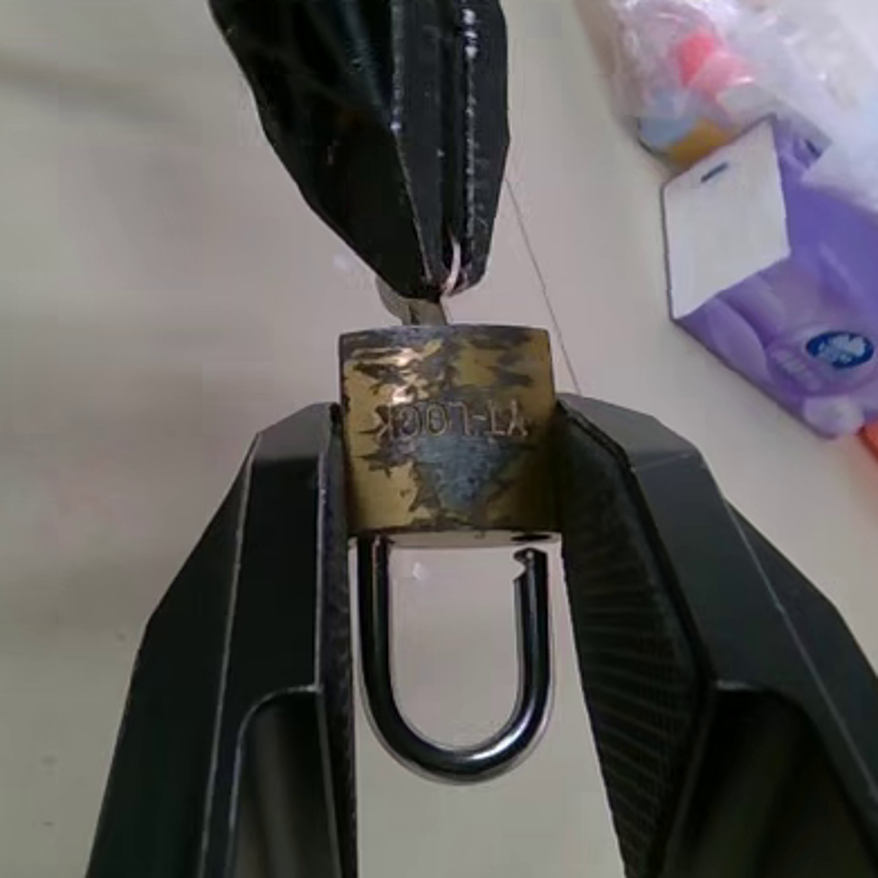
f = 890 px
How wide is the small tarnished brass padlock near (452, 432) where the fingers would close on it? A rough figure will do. ~2 cm
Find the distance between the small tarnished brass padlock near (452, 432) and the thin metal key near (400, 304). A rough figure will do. ~2 cm
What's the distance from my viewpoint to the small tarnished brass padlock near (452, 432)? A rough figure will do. ~9 cm
